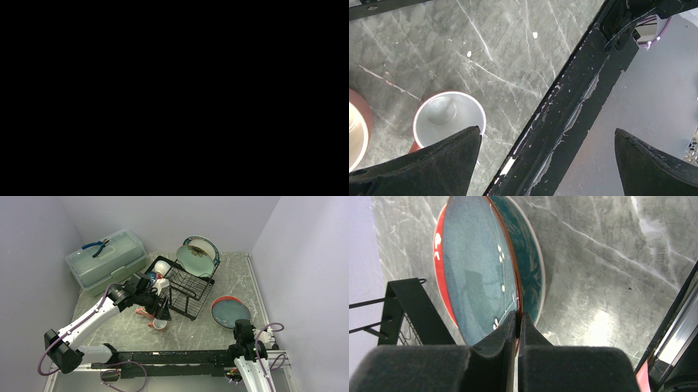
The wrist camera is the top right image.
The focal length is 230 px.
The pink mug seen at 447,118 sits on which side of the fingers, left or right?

left

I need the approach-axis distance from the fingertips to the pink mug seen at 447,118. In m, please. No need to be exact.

around 0.10 m

